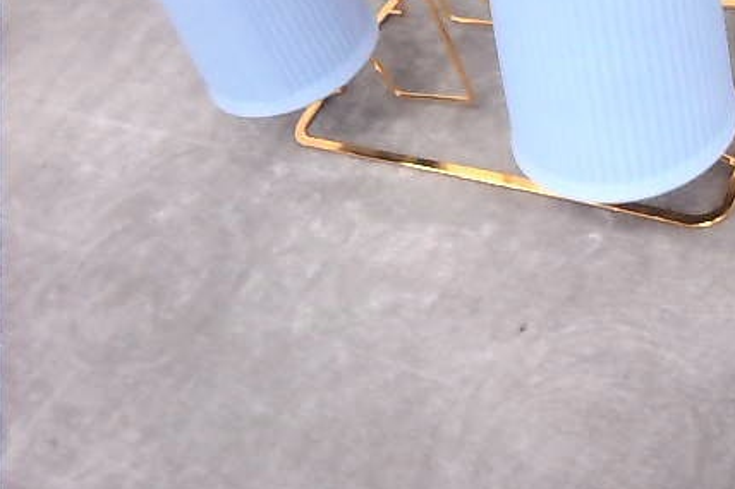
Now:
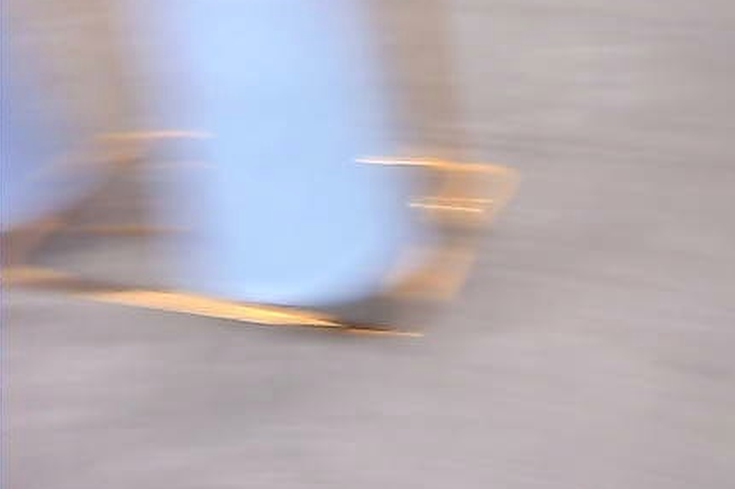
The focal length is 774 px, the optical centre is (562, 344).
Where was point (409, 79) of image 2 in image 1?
out of view
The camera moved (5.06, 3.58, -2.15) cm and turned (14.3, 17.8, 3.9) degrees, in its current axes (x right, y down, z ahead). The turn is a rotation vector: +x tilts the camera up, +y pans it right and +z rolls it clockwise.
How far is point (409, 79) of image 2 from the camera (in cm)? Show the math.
Match in image 1: out of view, so can't triangulate
Depth: about 47.8 cm
